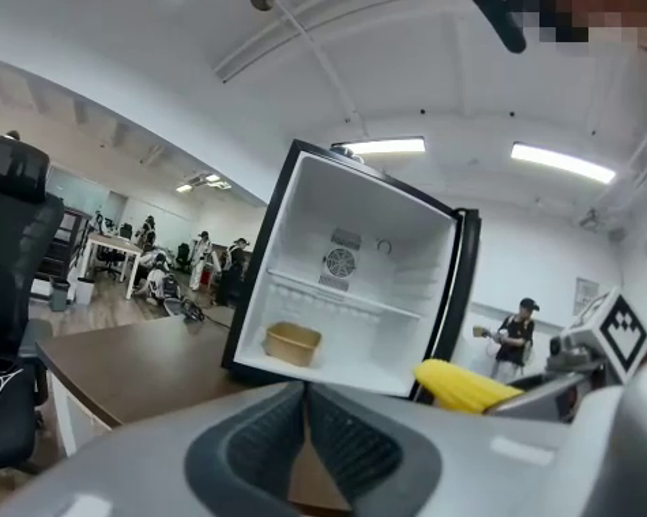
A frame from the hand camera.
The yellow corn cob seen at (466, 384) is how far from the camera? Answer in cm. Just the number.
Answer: 14.9
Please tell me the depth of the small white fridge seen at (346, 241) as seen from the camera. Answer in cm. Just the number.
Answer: 61.9
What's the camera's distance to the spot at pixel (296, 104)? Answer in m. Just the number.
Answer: 2.721
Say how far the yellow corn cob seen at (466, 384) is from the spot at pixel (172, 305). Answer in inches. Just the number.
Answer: 128.5
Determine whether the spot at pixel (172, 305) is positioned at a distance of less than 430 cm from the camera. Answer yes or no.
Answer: yes
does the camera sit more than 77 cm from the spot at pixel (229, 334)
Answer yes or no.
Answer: no
